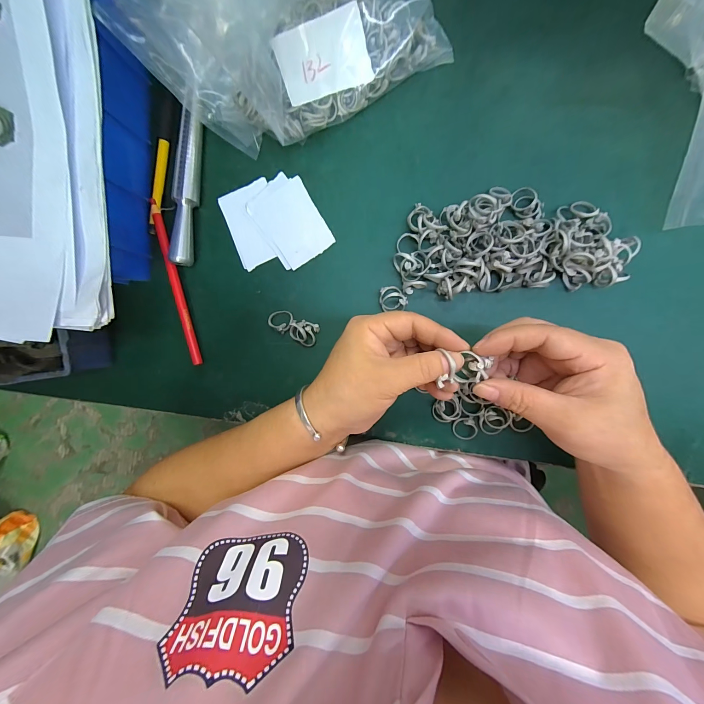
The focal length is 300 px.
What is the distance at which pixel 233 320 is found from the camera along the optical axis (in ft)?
1.02

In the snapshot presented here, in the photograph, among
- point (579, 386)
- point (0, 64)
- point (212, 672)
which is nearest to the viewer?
point (212, 672)

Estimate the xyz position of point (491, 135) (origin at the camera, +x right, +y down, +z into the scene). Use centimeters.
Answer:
(12.7, -19.7, 27.2)

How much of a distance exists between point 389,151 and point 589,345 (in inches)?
9.43

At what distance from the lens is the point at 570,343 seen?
179mm

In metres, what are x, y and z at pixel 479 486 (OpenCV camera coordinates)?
(0.102, 0.108, 0.240)

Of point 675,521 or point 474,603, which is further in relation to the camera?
point 675,521

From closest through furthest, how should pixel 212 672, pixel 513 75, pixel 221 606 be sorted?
pixel 212 672, pixel 221 606, pixel 513 75

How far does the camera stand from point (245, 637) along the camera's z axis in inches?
4.99

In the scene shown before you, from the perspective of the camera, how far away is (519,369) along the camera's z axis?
0.23 meters

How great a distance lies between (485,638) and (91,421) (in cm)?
165.5

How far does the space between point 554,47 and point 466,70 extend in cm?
7.7

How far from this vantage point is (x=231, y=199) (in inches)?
11.84

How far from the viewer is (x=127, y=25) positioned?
0.24 metres

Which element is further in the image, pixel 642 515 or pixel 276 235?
pixel 276 235

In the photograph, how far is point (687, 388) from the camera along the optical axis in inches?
10.70

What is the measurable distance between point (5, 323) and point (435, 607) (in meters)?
0.34

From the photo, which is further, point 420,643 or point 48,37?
point 48,37

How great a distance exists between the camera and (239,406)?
32.0 cm

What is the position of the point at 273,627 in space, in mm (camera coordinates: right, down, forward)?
(-35, 121, 131)

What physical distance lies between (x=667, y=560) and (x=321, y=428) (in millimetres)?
254

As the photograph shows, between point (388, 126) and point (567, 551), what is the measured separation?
1.193 feet

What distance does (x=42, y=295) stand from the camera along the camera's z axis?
21.8 cm
